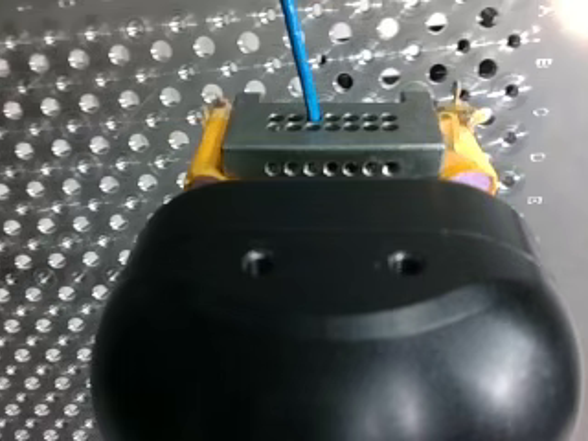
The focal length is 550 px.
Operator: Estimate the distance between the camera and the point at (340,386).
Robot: 6.6 cm
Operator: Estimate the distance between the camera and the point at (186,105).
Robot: 25.9 cm
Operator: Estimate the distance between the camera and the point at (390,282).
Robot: 7.3 cm
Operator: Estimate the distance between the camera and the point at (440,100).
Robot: 24.1 cm
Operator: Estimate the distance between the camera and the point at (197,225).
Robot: 8.6 cm
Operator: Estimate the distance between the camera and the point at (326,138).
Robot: 12.1 cm
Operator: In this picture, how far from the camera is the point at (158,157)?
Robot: 27.1 cm
